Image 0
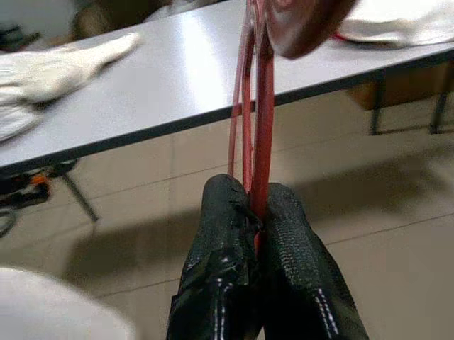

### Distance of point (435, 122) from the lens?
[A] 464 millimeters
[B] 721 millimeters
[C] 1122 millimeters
[C] 1122 millimeters

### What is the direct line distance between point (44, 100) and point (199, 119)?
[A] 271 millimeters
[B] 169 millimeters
[A] 271 millimeters

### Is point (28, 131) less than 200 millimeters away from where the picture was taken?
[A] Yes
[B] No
[B] No

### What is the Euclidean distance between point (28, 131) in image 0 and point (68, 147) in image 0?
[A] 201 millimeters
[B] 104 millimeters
[B] 104 millimeters

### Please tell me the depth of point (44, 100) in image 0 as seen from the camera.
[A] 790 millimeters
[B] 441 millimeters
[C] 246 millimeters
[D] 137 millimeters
[B] 441 millimeters

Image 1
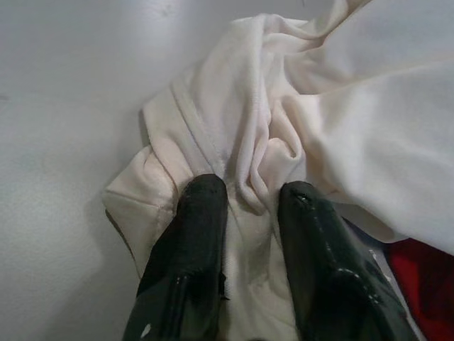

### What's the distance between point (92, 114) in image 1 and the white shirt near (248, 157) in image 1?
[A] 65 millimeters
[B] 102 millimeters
[A] 65 millimeters

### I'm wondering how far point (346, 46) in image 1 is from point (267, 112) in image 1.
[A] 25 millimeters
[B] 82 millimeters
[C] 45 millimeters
[C] 45 millimeters

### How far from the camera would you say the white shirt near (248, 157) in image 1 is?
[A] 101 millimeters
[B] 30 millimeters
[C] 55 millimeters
[A] 101 millimeters

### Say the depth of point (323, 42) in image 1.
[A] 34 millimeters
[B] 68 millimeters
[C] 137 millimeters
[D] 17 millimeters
[C] 137 millimeters

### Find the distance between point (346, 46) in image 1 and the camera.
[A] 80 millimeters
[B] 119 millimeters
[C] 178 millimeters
[B] 119 millimeters

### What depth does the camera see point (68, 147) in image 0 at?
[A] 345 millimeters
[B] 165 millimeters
[A] 345 millimeters

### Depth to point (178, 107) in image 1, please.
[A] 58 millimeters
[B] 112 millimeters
[B] 112 millimeters

